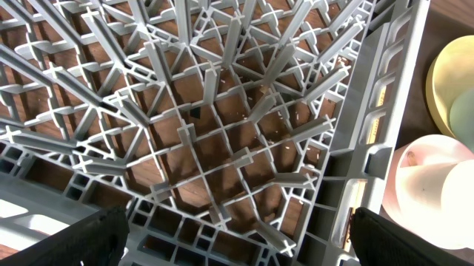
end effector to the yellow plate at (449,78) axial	0.26 meters.
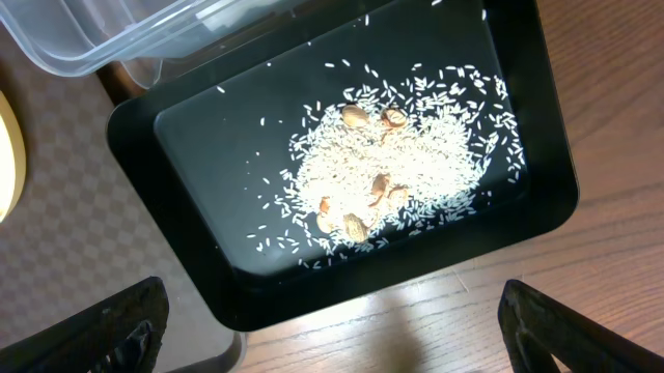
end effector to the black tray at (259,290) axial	0.15 meters.
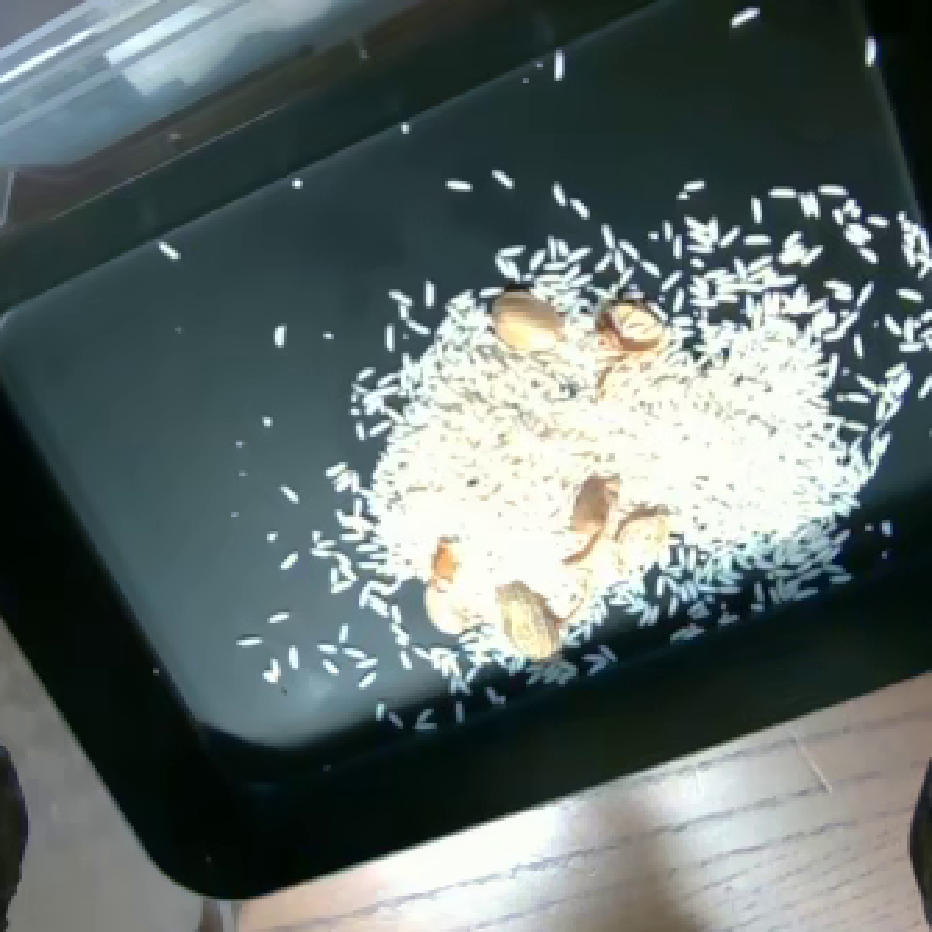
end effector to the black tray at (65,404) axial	0.17 meters.
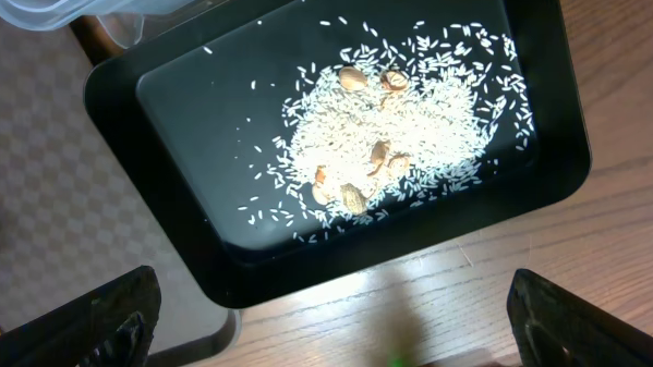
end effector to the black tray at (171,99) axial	0.17 meters.
